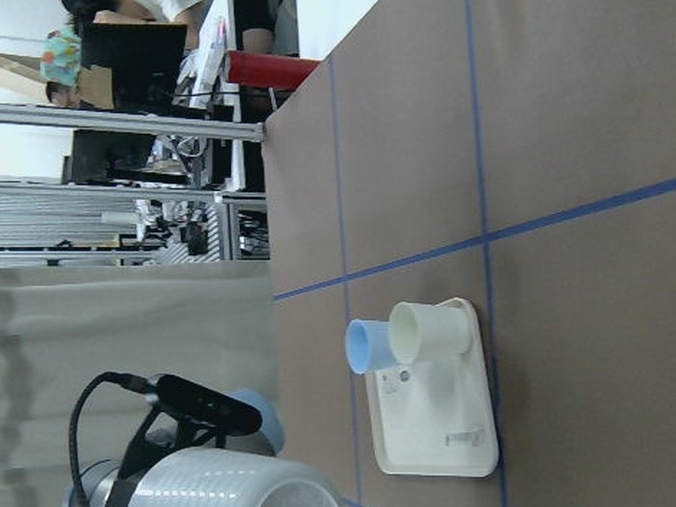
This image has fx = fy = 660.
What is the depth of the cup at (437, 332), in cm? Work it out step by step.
Actual span ≈ 10.1 cm
Edge pixels: (389, 332), (471, 332)
Apparent span = 471 − 389 = 82 px
Distance from the camera = focal length × actual span / apparent span = 660 × 10.1 / 82 = 81.3 cm
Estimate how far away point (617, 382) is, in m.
0.612
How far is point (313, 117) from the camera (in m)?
1.255
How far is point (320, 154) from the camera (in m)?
1.234
